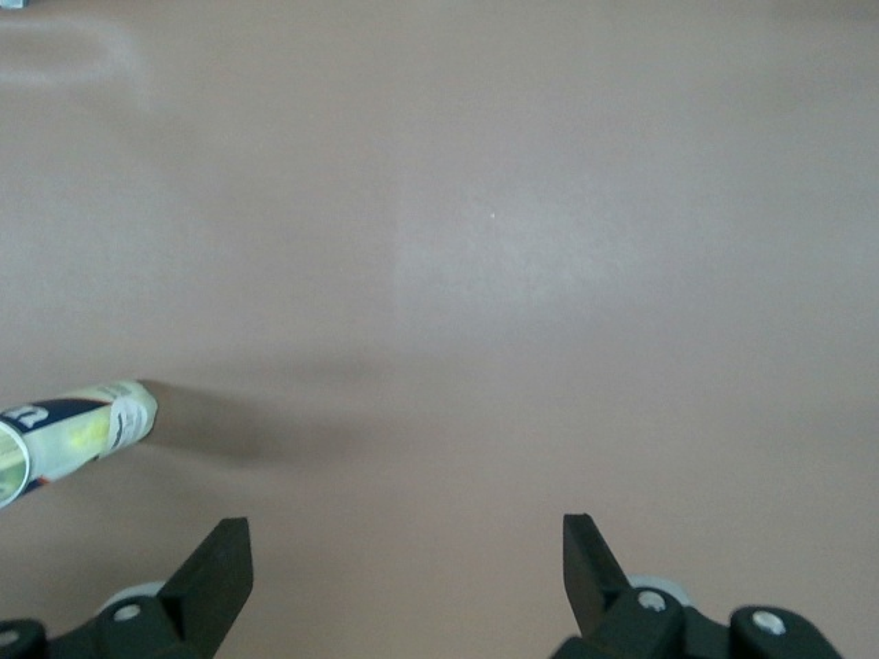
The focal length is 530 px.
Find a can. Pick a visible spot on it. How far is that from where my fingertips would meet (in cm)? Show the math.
Where the fingertips would meet: at (407, 525), depth ≈ 16.4 cm
Can: at (52, 435), depth ≈ 44.3 cm
Ahead = object depth − fingertip depth = 44.3 − 16.4 = 27.9 cm
Right of the fingertips ≈ -31.8 cm
Down from the fingertips ≈ 2.8 cm
Straight-line distance = √(ahead² + right² + down²) = √(27.9² + (-31.8)² + 2.8²) = 42.4 cm
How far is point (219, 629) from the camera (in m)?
0.126
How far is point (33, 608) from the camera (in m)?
0.623
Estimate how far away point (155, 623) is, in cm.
10.1
